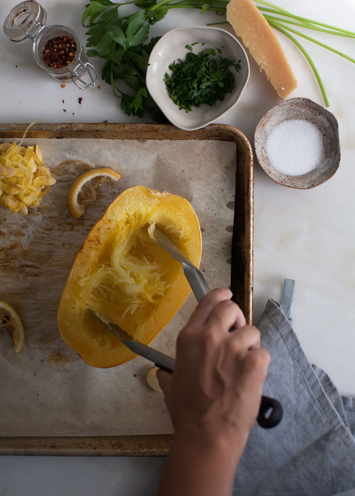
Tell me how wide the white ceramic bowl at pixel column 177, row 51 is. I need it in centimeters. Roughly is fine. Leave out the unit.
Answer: 11
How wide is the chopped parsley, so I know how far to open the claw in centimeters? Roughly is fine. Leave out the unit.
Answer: 8
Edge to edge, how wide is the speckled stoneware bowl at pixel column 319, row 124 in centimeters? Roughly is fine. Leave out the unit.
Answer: 9
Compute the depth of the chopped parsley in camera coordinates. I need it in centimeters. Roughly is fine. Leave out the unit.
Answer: 48
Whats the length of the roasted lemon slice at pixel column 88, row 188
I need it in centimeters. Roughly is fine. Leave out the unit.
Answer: 6
